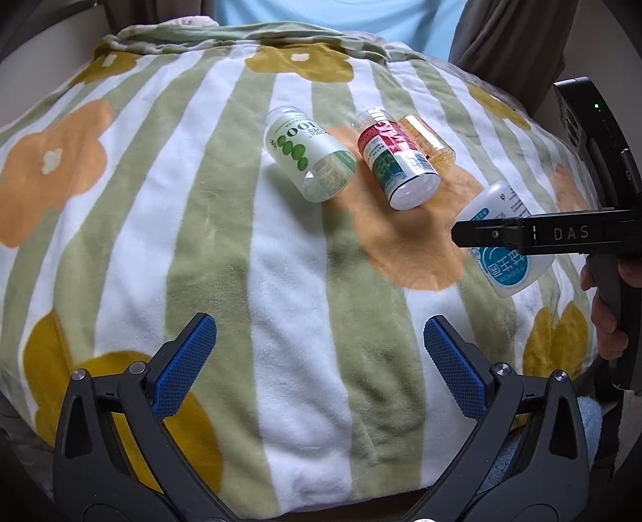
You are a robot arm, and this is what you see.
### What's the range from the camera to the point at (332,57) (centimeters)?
about 45.3 centimeters

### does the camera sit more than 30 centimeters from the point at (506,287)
no

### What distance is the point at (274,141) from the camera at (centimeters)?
about 23.3 centimeters

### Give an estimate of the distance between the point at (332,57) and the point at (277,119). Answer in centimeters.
about 38.0 centimeters

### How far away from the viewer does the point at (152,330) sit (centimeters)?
about 15.2 centimeters

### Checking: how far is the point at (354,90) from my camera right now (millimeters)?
about 403 millimeters

